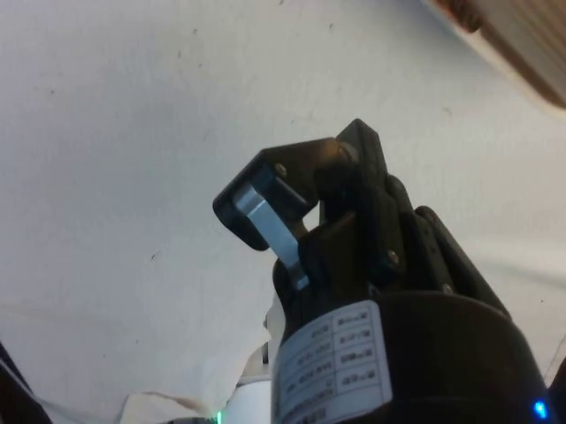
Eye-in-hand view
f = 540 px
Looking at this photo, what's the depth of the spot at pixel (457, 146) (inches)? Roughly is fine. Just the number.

21

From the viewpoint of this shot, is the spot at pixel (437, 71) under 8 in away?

No

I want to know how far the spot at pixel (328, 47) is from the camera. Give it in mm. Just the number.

452

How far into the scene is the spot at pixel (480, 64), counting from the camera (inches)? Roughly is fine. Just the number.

19

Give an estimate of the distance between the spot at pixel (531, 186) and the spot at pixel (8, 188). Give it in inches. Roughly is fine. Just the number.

21

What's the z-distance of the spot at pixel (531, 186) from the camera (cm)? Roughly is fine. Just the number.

58

